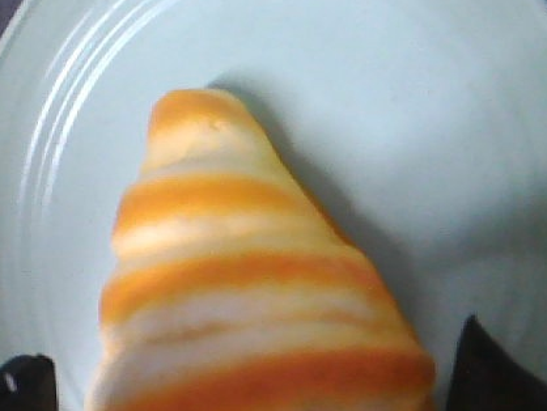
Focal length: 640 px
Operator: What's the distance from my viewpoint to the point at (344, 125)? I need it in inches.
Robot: I'd estimate 6.8 inches.
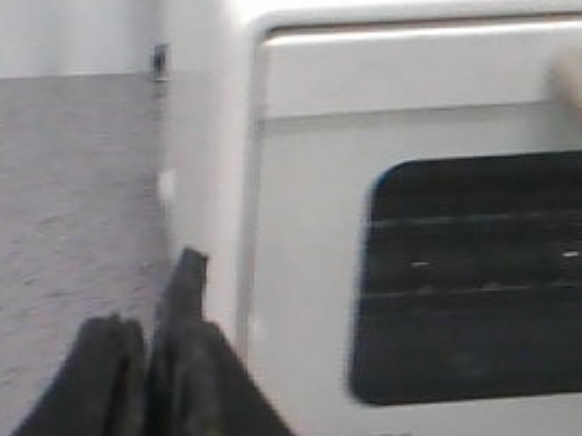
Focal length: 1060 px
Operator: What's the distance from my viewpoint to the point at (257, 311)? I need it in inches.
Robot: I'd estimate 12.3 inches.
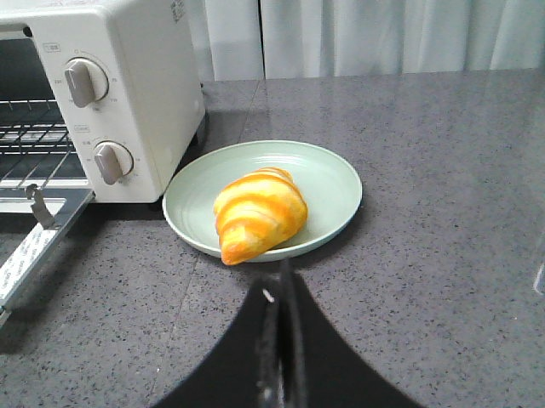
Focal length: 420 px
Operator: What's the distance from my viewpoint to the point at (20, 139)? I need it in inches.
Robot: I'd estimate 22.3 inches.
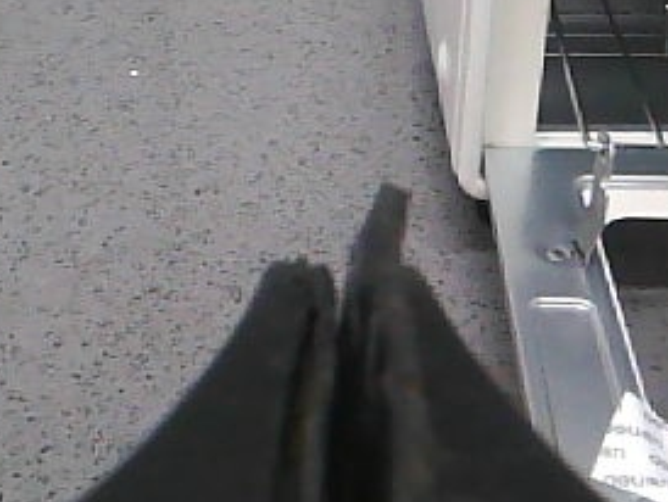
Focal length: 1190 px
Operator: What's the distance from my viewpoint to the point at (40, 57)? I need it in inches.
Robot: I'd estimate 21.1 inches.
